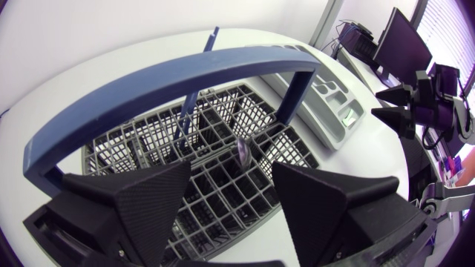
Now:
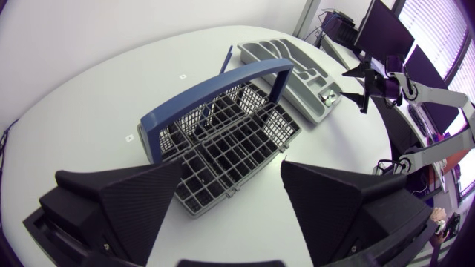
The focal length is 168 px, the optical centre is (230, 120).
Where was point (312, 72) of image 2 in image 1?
[331, 85]
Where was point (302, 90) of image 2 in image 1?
[320, 107]
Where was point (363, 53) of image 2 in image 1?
[380, 69]
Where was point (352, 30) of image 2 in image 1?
[370, 43]
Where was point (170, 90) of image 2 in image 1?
hidden
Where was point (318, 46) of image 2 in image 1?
[335, 58]
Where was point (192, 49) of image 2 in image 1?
[193, 49]
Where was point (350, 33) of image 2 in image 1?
[369, 46]
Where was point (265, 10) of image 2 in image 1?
[280, 15]
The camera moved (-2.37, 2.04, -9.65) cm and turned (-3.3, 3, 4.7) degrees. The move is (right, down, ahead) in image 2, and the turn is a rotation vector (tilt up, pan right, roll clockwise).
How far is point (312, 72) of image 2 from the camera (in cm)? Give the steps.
Match in image 1: (331, 85)
Lens distortion: too large to triangulate
Depth by eye ~ 55.8 cm
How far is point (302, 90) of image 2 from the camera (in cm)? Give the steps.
Match in image 1: (320, 107)
Lens distortion: too large to triangulate
Depth by eye ~ 49.1 cm
